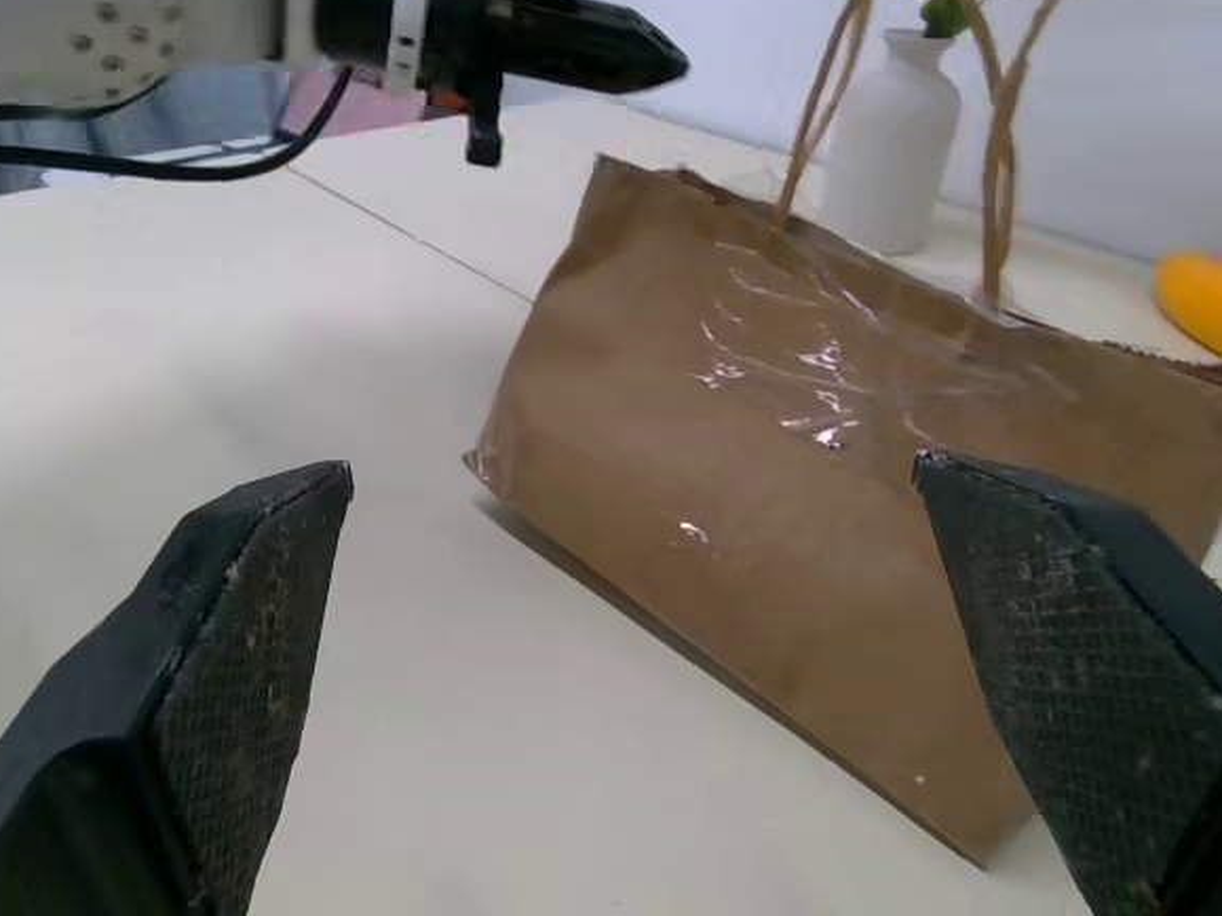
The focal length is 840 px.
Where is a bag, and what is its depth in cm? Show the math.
Pixel: (724, 389)
Endpoints: (752, 690), (932, 290)
Size in pixels = sqrt((932 - 752)^2 + (690 - 290)^2) = 439 px
Real size ≈ 12.8 cm
Distance = focal length * real size / size in pixels = 840 * 12.8 / 439 = 24.5 cm
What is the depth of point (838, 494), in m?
0.24
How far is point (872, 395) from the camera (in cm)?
24.2
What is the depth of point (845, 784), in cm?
22.6
